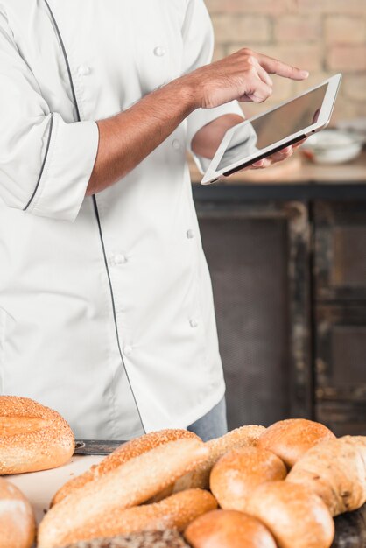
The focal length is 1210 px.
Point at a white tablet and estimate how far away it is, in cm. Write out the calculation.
Location: (273, 129)
Edges: (201, 180), (340, 82)
Size in pixels = √((340 − 201)² + (180 − 82)²) = 170 px
Real size ≈ 25.2 cm
Depth = focal length × real size ÷ size in pixels = 1210 × 25.2 ÷ 170 = 179.4 cm
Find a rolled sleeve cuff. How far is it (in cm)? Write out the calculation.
Location: (66, 170)
Edges: (51, 217), (80, 122)
Size in pixels = √((80 − 51)² + (217 − 122)²) = 99 px
Real size ≈ 13.9 cm
Depth = focal length × real size ÷ size in pixels = 1210 × 13.9 ÷ 99 = 169.9 cm
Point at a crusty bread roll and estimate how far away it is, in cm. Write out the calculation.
Location: (121, 459)
Edges: (51, 502), (187, 431)
Size in pixels = √((187 − 51)² + (502 − 431)²) = 153 px
Real size ≈ 17.2 cm
Depth = focal length × real size ÷ size in pixels = 1210 × 17.2 ÷ 153 = 136.0 cm
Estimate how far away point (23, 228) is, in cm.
178.9
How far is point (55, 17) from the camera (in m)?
1.747
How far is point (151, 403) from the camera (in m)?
1.853
